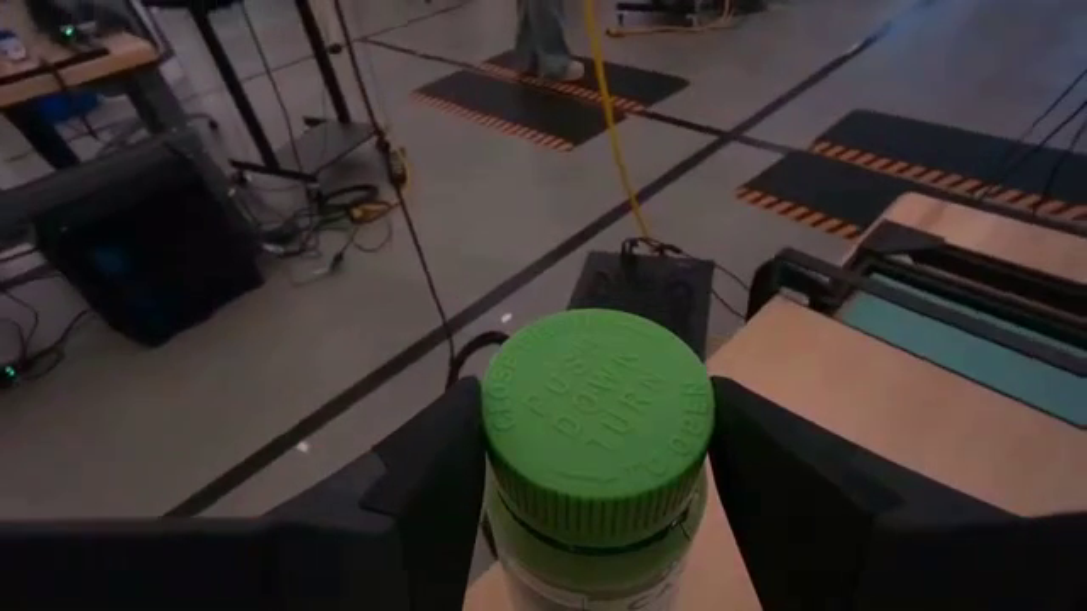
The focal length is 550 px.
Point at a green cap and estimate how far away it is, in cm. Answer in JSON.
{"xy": [598, 392], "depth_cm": 9.7}
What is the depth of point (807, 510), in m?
0.070
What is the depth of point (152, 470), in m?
1.528
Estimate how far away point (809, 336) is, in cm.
30.0
